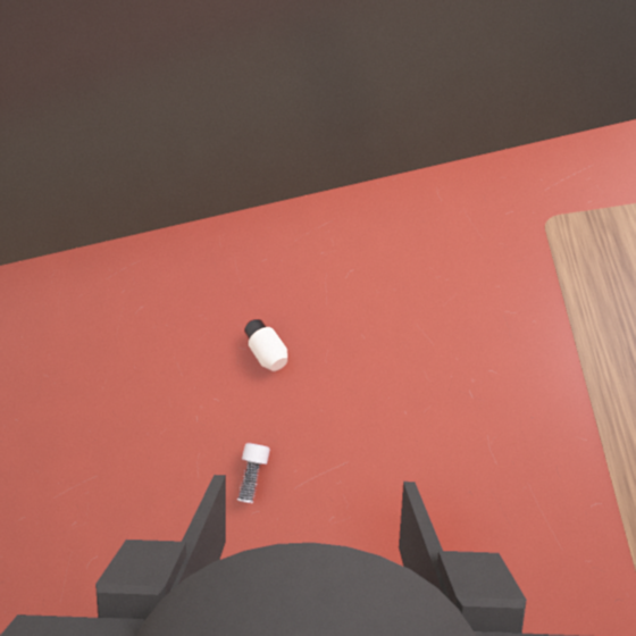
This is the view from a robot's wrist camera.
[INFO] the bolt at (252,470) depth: 238 millimeters
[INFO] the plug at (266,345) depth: 260 millimeters
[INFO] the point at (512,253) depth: 258 millimeters
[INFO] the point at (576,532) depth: 191 millimeters
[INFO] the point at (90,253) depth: 381 millimeters
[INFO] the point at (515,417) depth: 219 millimeters
